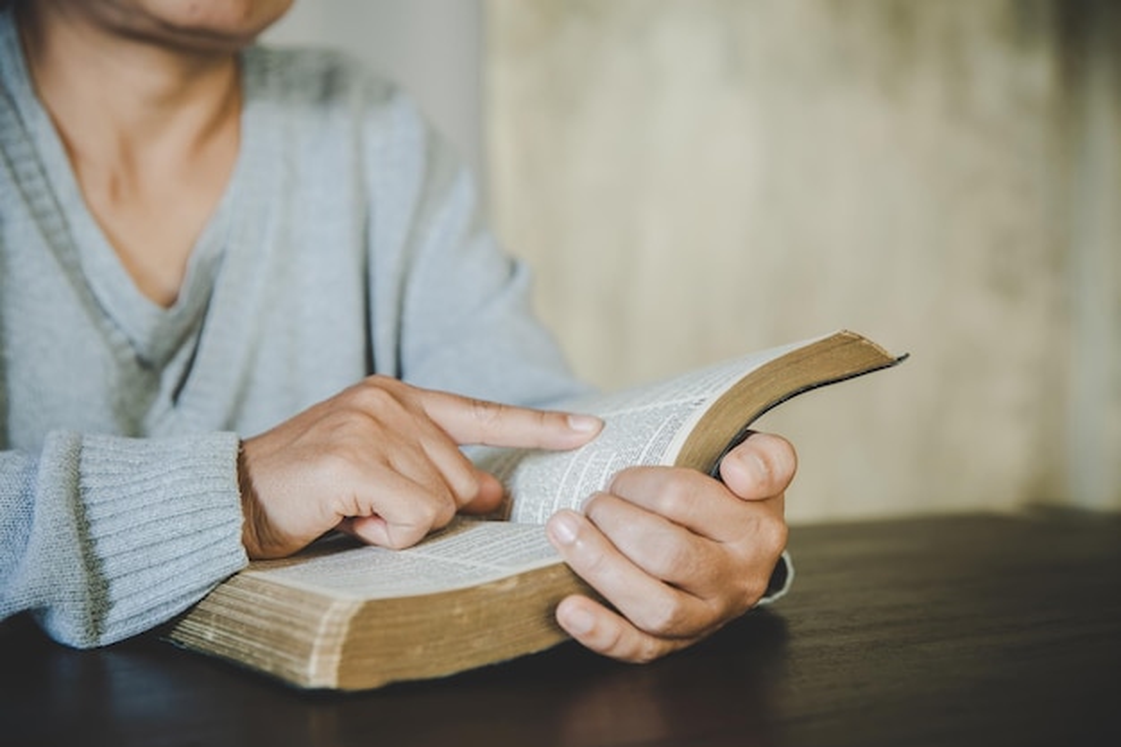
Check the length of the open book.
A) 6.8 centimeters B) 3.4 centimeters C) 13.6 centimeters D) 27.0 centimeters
D
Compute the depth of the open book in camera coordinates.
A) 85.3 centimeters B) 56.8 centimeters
B
